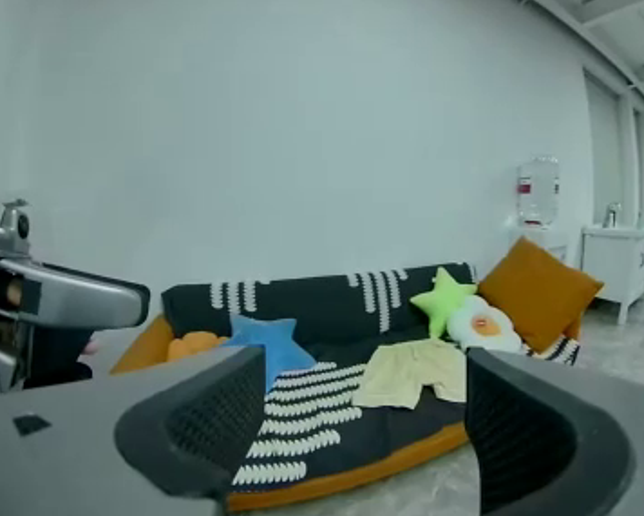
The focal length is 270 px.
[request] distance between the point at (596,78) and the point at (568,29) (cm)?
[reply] 67 cm
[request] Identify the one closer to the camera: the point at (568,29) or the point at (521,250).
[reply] The point at (521,250)
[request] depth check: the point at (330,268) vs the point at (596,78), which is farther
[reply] The point at (596,78)
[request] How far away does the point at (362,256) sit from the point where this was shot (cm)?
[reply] 129 cm
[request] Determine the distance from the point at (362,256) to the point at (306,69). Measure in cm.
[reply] 92 cm
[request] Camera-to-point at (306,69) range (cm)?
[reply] 107 cm
